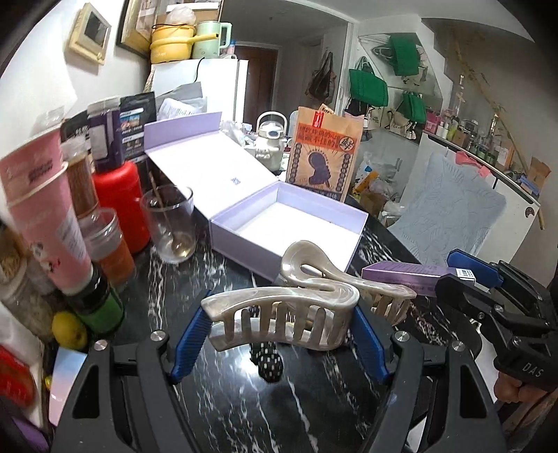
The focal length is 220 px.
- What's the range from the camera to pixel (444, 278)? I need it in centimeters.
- Approx. 10.3 cm
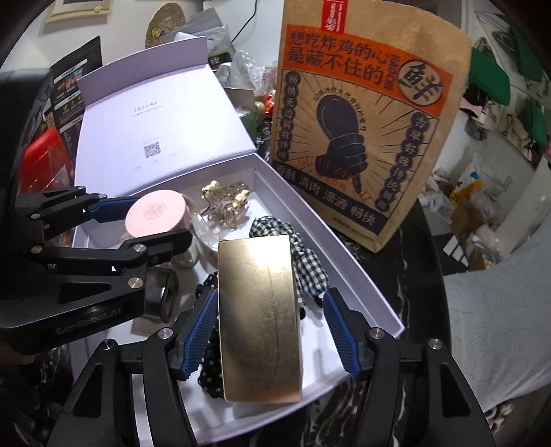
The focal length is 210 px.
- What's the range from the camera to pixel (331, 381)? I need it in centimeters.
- Approx. 9.6 cm
